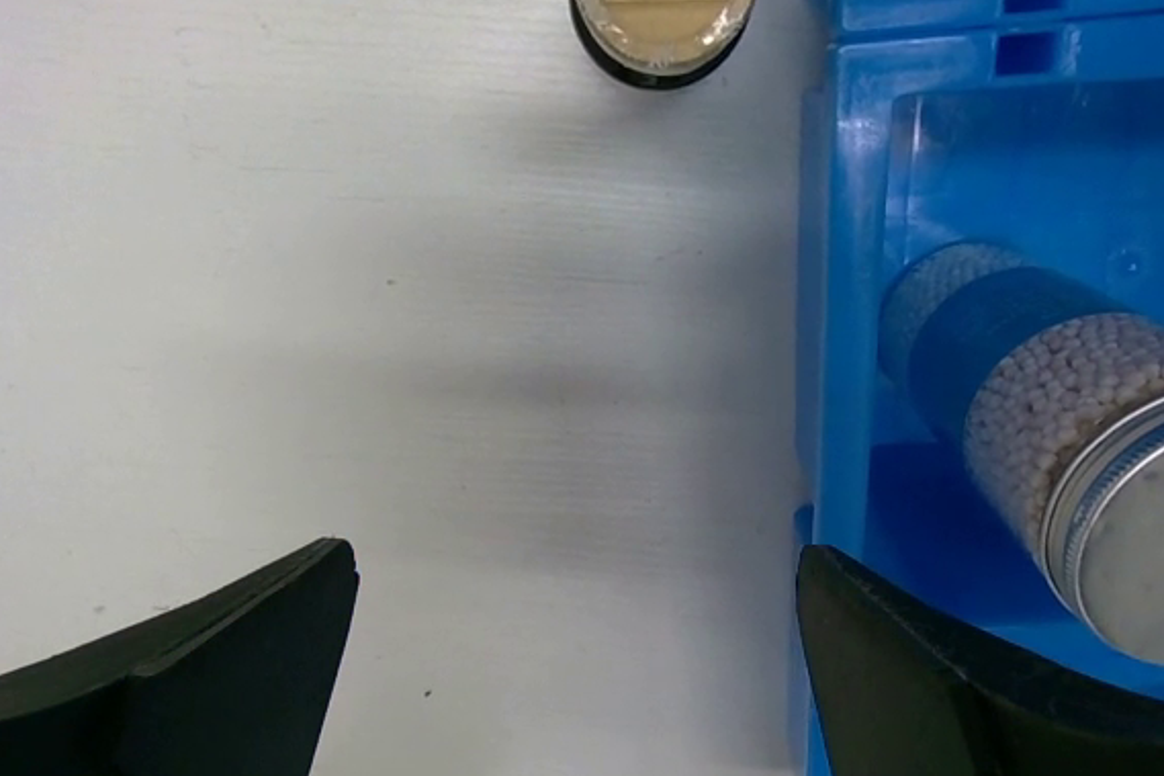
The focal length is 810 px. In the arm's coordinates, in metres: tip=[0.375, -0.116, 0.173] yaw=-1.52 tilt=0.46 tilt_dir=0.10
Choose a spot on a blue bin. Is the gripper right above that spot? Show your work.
Blue bin: pixel (1087, 146)
Where the gripper would land: (599, 334)
Gap right in the picture ≈ 0.158 m
Gap up in the picture ≈ 0.066 m
Picture right, in the arm's axes = (cos(yaw), sin(yaw)) = (cos(-1.52), sin(-1.52)) = (0.051, -0.999)
Picture up, in the arm's axes = (-sin(yaw), cos(yaw)) = (0.999, 0.051)
Move = gap right * picture right + gap up * picture up = 0.158 * (0.051, -0.999) + 0.066 * (0.999, 0.051) = (0.074, -0.154) m
New position = tip + move = (0.375, -0.116) + (0.074, -0.154) = (0.449, -0.270) m
Distance to move = sqrt(0.074^2 + (-0.154)^2) = 0.171 m
Lined up (within 0.02 m)? 0.171 >= 0.02, so no
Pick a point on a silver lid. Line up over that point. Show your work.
Silver lid: pixel (1158, 512)
Where the gripper would land: (599, 334)
Gap right in the picture ≈ 0.109 m
Gap up in the picture ≈ 0.009 m, ignoring height (the point only appears below the landing spot because of the viewpoint)
Picture right, in the arm's axes = (cos(yaw), sin(yaw)) = (cos(-1.52), sin(-1.52)) = (0.051, -0.999)
Picture up, in the arm's axes = (-sin(yaw), cos(yaw)) = (0.999, 0.051)
Move = gap right * picture right + gap up * picture up = 0.109 * (0.051, -0.999) + 0.009 * (0.999, 0.051) = (0.015, -0.108) m
New position = tip + move = (0.375, -0.116) + (0.015, -0.108) = (0.390, -0.224) m
Distance to move = sqrt(0.015^2 + (-0.108)^2) = 0.109 m
Lined up before moving (within 0.02 m)? 0.109 >= 0.02, so no
